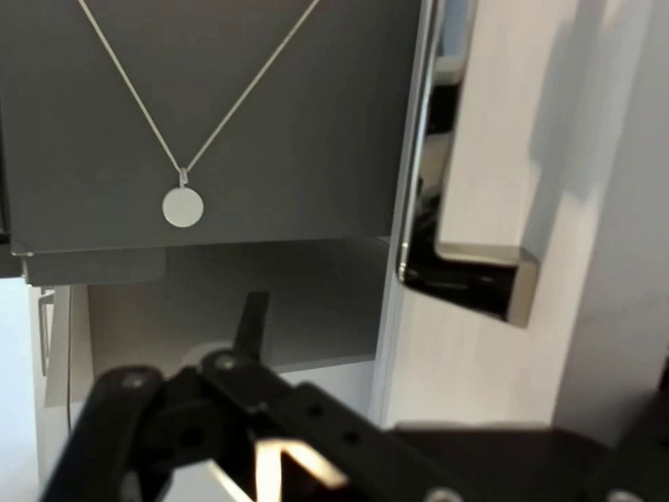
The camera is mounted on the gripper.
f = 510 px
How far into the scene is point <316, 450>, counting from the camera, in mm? 82
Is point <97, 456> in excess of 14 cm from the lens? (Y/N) N
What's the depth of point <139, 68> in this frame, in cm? 37.8
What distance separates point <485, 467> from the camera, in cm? 8.7
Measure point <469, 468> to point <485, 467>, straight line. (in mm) 3
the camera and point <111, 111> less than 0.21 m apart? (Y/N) N
